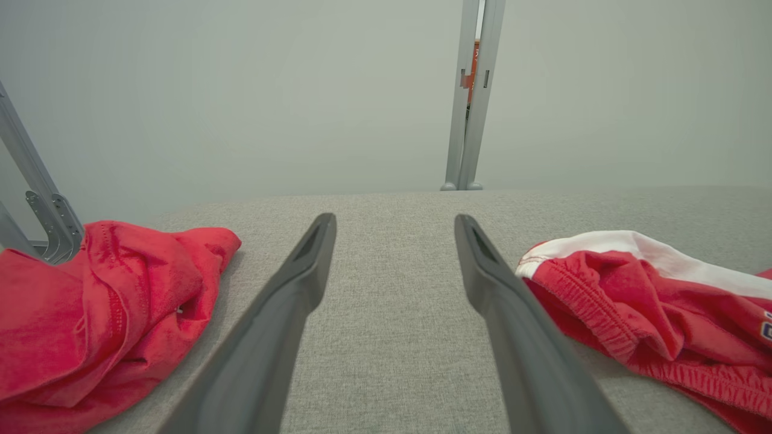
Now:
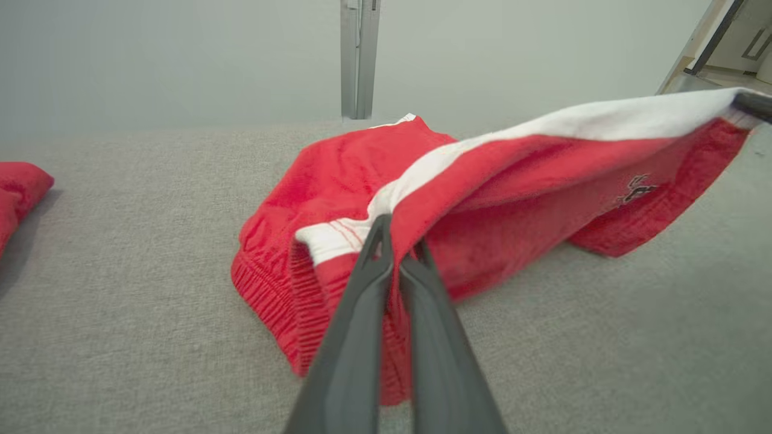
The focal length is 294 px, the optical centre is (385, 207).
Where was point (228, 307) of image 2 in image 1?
[413, 394]
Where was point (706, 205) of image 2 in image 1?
out of view
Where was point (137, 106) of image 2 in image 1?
[273, 171]
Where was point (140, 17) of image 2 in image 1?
[289, 101]
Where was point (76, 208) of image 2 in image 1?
[260, 271]
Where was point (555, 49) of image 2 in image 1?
[677, 113]
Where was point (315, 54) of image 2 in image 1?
[427, 127]
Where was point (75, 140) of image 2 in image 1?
[246, 205]
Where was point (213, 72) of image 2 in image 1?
[338, 143]
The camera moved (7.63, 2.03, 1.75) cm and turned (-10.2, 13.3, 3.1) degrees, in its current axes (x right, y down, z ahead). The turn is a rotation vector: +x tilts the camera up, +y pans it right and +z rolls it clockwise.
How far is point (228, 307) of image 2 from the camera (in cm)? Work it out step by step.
Same point in image 1: (413, 394)
Lens distortion: small
Corrected for the turn = (413, 394) rotated by (10.2, -13.3, -3.1) degrees = (353, 328)
Shift in x = 353 - 228 = 125 px
Pixels from centre = 353 - 385 = -32 px
Depth = (focal length · move right - pixels from centre · move ahead) / shift = (294 · 7.63 - (-32) · 1.75) / 125 = (2243.22 - (-56)) / 125 = 2299.22 / 125 = 18.4 cm
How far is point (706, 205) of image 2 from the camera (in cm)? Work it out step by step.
Same point in image 1: out of view, so can't triangulate
Estimated depth ≈ 33.2 cm
